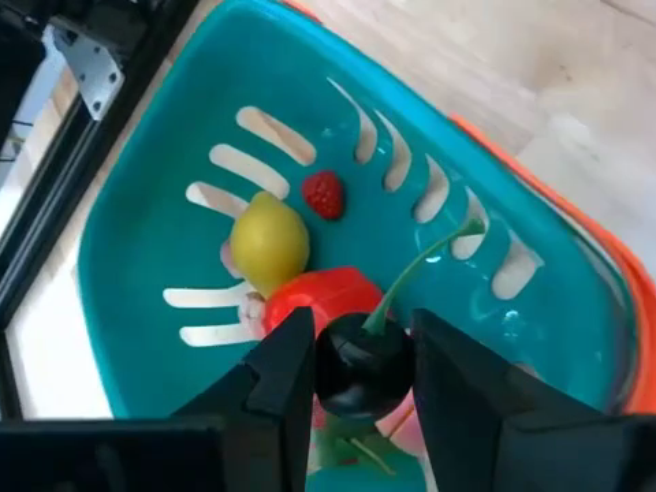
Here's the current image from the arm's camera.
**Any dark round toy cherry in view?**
Yes

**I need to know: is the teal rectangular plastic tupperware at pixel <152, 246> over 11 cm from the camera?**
Yes

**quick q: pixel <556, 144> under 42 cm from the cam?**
Yes

